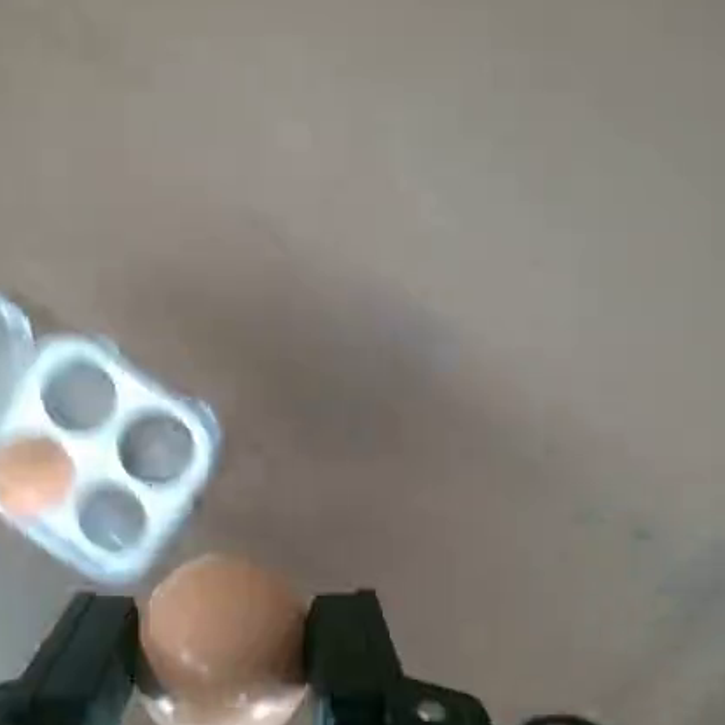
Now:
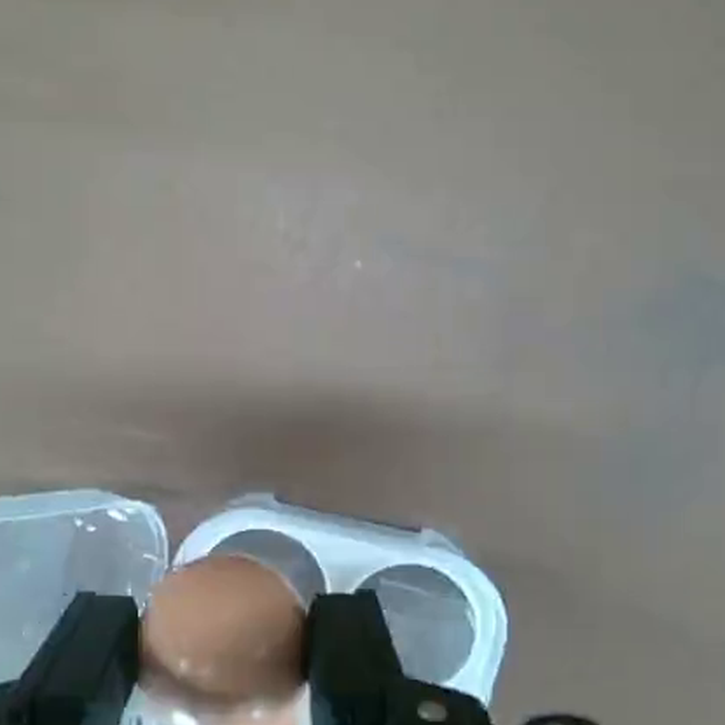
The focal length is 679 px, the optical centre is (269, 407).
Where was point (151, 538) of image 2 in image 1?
[23, 340]
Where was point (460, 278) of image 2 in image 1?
[279, 255]
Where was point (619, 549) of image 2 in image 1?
[315, 461]
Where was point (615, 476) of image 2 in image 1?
[329, 415]
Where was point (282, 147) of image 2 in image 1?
[198, 126]
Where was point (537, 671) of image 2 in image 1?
[240, 516]
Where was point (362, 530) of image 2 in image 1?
[155, 385]
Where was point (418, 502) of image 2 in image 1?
[205, 385]
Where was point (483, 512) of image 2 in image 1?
[241, 407]
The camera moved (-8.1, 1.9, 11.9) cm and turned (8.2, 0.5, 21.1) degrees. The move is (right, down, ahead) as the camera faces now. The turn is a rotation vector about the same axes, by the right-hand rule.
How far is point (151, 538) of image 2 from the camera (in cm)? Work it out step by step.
In image 1: (23, 340)
Lens distortion: small
Corrected for the turn = (23, 340) rotated by (-8.2, -0.5, -21.1) degrees = (25, 530)
Shift in x = 25 - 151 = -126 px
Pixels from centre = 25 - 269 = -244 px
Depth = (focal length * move right - pixels from centre * move ahead) / shift = (679 * (-8.1) - (-244) * 11.9) / (-126) = (-5499.9 - (-2903.6)) / (-126) = -2596.3 / (-126) = 20.6 cm
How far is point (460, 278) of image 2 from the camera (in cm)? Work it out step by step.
In image 1: (279, 255)
Lens distortion: small
Corrected for the turn = (279, 255) rotated by (-8.2, -0.5, -21.1) degrees = (236, 360)
Shift in x = 236 - 460 = -224 px
Pixels from centre = 236 - 269 = -33 px
Depth = (focal length * move right - pixels from centre * move ahead) / shift = (679 * (-8.1) - (-33) * 11.9) / (-224) = (-5499.9 - (-392.7)) / (-224) = -5107.2 / (-224) = 22.8 cm
